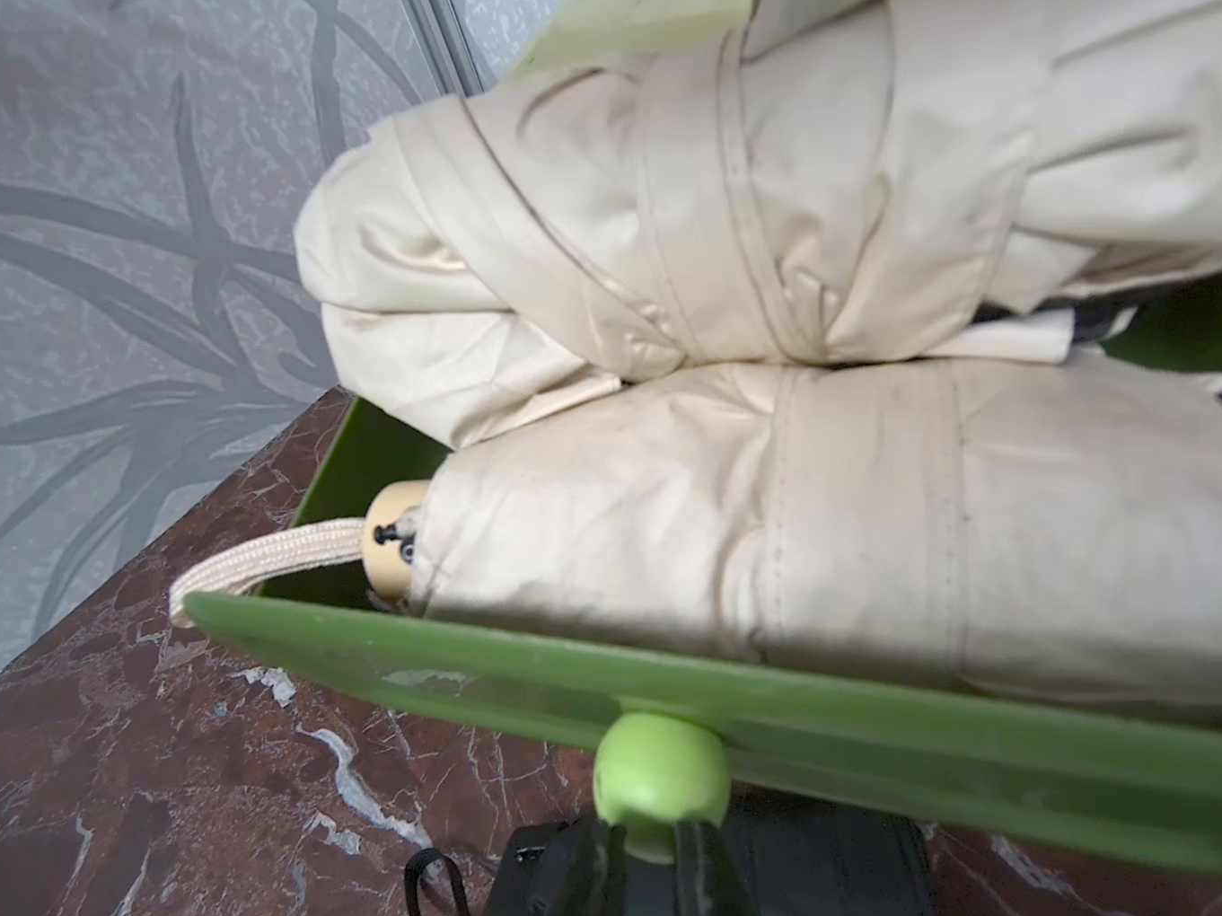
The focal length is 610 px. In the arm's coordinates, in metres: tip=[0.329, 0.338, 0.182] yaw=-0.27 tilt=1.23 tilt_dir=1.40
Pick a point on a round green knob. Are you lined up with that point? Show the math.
Round green knob: at (663, 778)
Spot straight below the gripper: (648, 843)
Offset right in the picture ≈ 0.005 m
Offset up in the picture ≈ 0.005 m
Picture right, in the arm's axes = (cos(yaw), sin(yaw)) = (cos(-0.27), sin(-0.27)) = (0.964, -0.267)
Picture up, in the arm's axes = (-sin(yaw), cos(yaw)) = (0.267, 0.964)
Move = offset right * picture right + offset up * picture up = 0.005 * (0.964, -0.267) + 0.005 * (0.267, 0.964) = (0.006, 0.003) m
Target = tip + move = (0.329, 0.338) + (0.006, 0.003) = (0.335, 0.341) m
Length of the move = sqrt(0.006^2 + 0.003^2) = 0.007 m
Lined up (within 0.02 m)? 0.007 < 0.02, so yes
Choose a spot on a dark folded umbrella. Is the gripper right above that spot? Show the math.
Dark folded umbrella: at (829, 899)
Spot straight below the gripper: (648, 843)
Offset right in the picture ≈ 0.024 m
Offset up in the picture ≈ 0.017 m (as if seen from straight overhead; perspective puts the point's pixel below the landing spot)
Picture right, in the arm's axes = (cos(yaw), sin(yaw)) = (cos(-0.27), sin(-0.27)) = (0.964, -0.267)
Picture up, in the arm's axes = (-sin(yaw), cos(yaw)) = (0.267, 0.964)
Move = offset right * picture right + offset up * picture up = 0.024 * (0.964, -0.267) + 0.017 * (0.267, 0.964) = (0.028, 0.010) m
Target = tip + move = (0.329, 0.338) + (0.028, 0.010) = (0.357, 0.348) m
Length of the move = sqrt(0.028^2 + 0.010^2) = 0.030 m
Lined up (within 0.02 m)? 0.030 >= 0.02, so no
